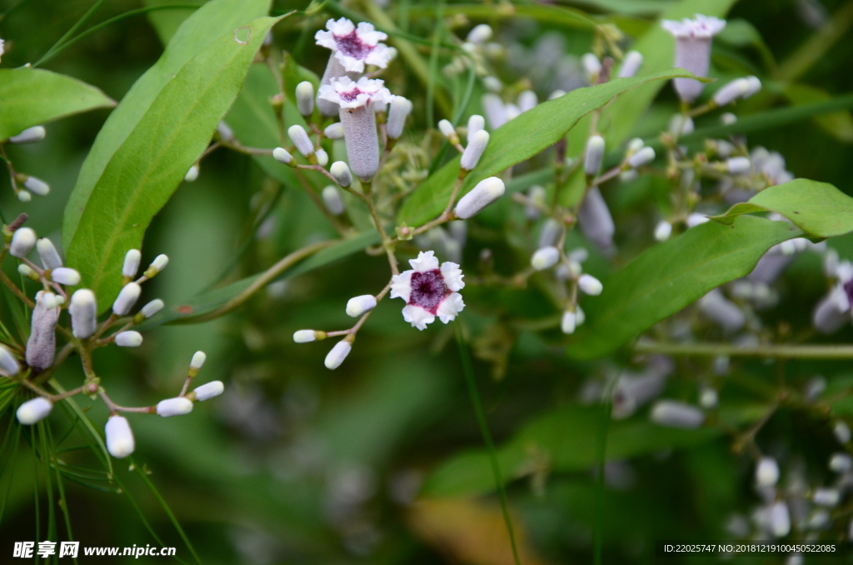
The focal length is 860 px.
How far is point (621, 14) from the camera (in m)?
0.129
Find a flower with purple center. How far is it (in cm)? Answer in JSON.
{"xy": [693, 50], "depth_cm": 10.5}
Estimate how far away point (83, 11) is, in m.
0.135
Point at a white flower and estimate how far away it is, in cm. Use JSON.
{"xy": [429, 290], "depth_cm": 8.8}
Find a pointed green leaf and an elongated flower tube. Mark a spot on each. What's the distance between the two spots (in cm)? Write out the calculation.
Pointed green leaf: at (519, 142), depth: about 8.9 cm
Elongated flower tube: at (358, 120), depth: about 8.8 cm
Difference in the image plane: about 1.7 cm
Depth difference = 8.9 - 8.8 = 0.1 cm
Distance = sqrt(difference in the image plane^2 + depth difference^2) = sqrt(1.7^2 + 0.1^2) = 1.7 cm
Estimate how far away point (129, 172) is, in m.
0.089
